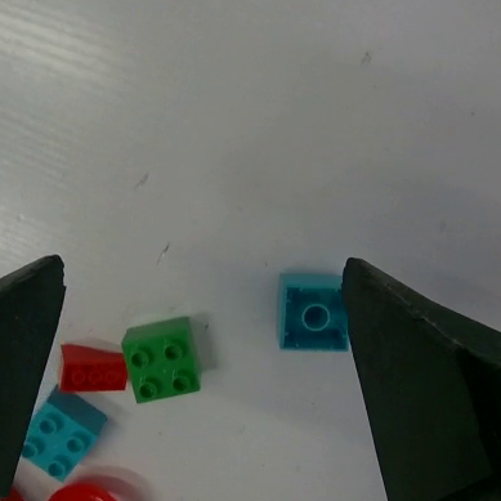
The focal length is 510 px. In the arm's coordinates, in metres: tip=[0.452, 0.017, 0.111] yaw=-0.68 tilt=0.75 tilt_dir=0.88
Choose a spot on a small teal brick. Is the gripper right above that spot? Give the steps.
Small teal brick: pixel (63, 430)
Where the gripper would land: (209, 219)
Error right in the image ≈ -0.070 m
Error up in the image ≈ -0.100 m
Image right, in the arm's axes = (cos(yaw), sin(yaw)) = (cos(-0.68), sin(-0.68)) = (0.778, -0.629)
Image up, in the arm's axes = (-sin(yaw), cos(yaw)) = (0.629, 0.778)
Move = error right · image right + error up · image up = -0.070 · (0.778, -0.629) + (-0.100) · (0.629, 0.778) = (-0.117, -0.034) m
New position = tip + move = (0.452, 0.017) + (-0.117, -0.034) = (0.335, -0.017) m
Distance to move = √((-0.117)² + (-0.034)²) = 0.122 m
Lined up (within 0.02 m)? 0.122 ≥ 0.02, so no
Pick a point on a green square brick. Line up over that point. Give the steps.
Green square brick: pixel (161, 357)
Where the gripper would land: (209, 219)
Error right in the image ≈ -0.022 m
Error up in the image ≈ -0.063 m
Image right, in the arm's axes = (cos(yaw), sin(yaw)) = (cos(-0.68), sin(-0.68)) = (0.778, -0.629)
Image up, in the arm's axes = (-sin(yaw), cos(yaw)) = (0.629, 0.778)
Move = error right · image right + error up · image up = -0.022 · (0.778, -0.629) + (-0.063) · (0.629, 0.778) = (-0.057, -0.035) m
New position = tip + move = (0.452, 0.017) + (-0.057, -0.035) = (0.395, -0.018) m
Distance to move = √((-0.057)² + (-0.035)²) = 0.067 m
Lined up before moving (within 0.02 m)? 0.067 ≥ 0.02, so no
